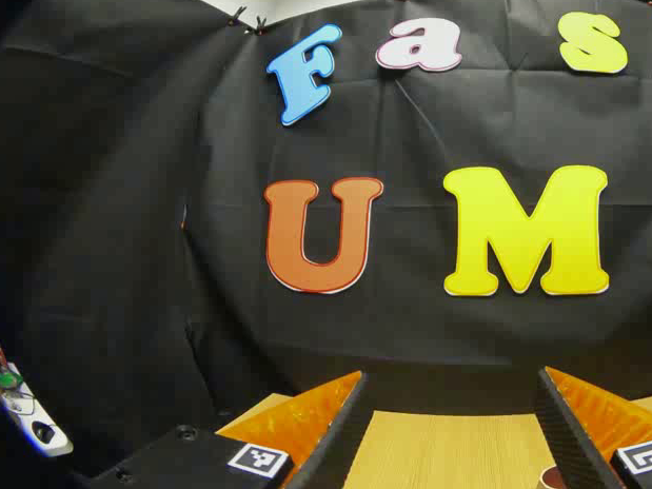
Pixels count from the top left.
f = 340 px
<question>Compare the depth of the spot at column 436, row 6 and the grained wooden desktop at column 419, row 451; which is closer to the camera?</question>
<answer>The grained wooden desktop at column 419, row 451 sits closer.</answer>
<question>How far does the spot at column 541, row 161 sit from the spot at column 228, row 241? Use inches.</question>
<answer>About 29.5 inches, straight-line.</answer>
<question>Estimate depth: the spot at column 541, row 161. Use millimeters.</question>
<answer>That's 539 millimeters.</answer>
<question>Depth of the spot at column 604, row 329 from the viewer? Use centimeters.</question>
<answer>45.8 centimeters.</answer>
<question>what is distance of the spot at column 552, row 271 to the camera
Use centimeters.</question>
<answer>Roughly 52.4 centimeters from the viewpoint.</answer>
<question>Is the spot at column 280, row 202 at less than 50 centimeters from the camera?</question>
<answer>No</answer>
